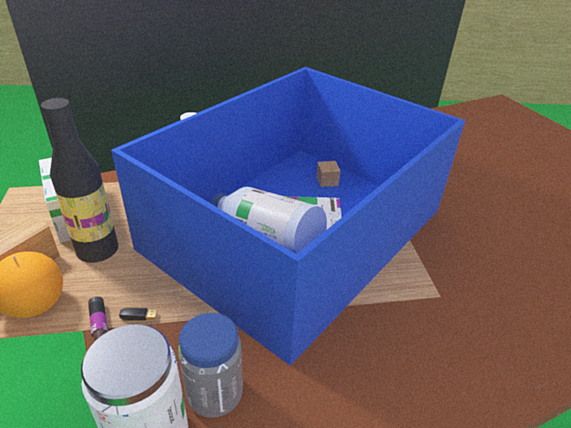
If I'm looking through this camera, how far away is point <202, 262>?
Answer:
About 56 cm
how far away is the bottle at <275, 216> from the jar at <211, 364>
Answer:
About 20 cm
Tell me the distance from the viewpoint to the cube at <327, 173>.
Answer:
About 81 cm
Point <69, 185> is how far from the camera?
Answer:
About 58 cm
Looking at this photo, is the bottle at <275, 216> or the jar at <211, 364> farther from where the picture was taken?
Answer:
The bottle
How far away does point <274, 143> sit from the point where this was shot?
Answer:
About 84 cm
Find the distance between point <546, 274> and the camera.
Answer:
About 68 cm
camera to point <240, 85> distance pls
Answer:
About 110 cm
